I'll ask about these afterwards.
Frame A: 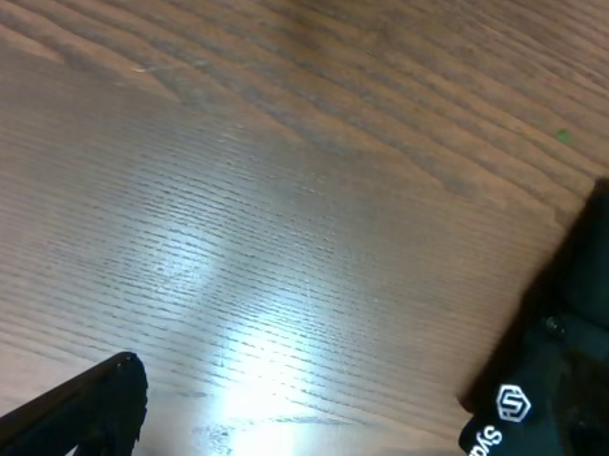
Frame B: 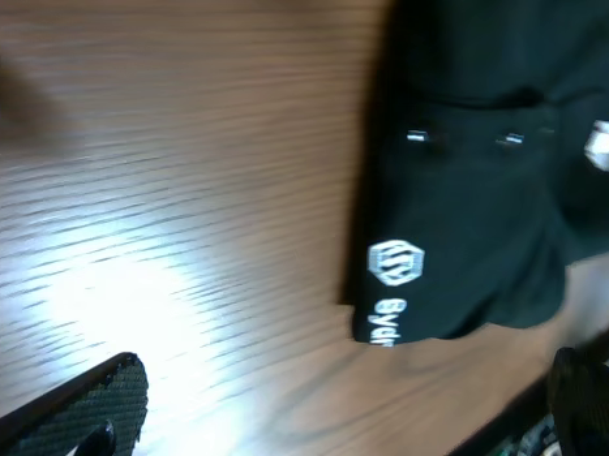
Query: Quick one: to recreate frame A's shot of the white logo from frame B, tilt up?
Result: Yes.
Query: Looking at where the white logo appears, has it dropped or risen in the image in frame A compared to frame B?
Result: Dropped.
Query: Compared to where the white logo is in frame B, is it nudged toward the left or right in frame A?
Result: Right.
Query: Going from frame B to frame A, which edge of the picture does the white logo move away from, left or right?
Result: Left.
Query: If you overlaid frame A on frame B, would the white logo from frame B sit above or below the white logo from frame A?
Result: Above.
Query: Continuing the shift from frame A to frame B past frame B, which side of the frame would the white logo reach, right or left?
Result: Left.
